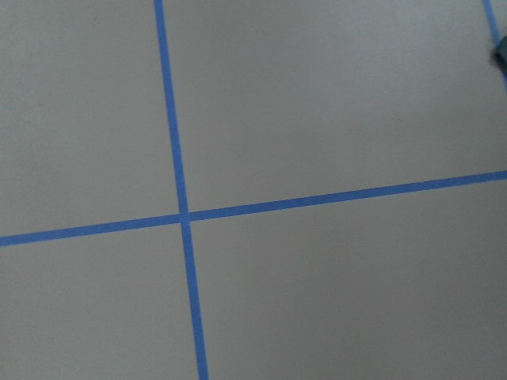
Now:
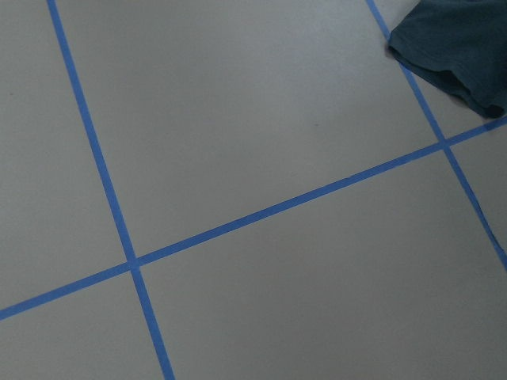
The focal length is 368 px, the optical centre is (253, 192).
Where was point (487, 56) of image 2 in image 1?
out of view
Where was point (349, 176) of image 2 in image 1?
[421, 181]
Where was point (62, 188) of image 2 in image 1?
[130, 126]
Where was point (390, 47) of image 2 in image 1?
[497, 54]
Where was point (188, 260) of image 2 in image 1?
[239, 226]
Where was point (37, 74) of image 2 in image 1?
[127, 2]
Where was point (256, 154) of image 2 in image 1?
[330, 136]
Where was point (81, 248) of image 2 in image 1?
[137, 190]
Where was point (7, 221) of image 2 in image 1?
[71, 146]
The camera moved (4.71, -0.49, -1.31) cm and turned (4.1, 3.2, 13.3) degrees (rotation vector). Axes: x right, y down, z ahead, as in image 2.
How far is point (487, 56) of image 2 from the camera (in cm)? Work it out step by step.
In image 1: out of view, so can't triangulate
Estimated depth ≈ 49.5 cm
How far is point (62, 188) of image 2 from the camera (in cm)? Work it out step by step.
In image 1: (130, 126)
Lens distortion: small
Corrected for the turn = (130, 126) rotated by (-4.1, -3.2, -13.3) degrees = (99, 184)
Shift in x = 99 - 62 = 37 px
Pixels from centre = 99 - 253 = -154 px
Depth = (focal length · move right - pixels from centre · move ahead) / shift = (368 · 4.71 - (-154) · (-1.31)) / 37 = (1733.28 - 201.74) / 37 = 1531.54 / 37 = 41.4 cm
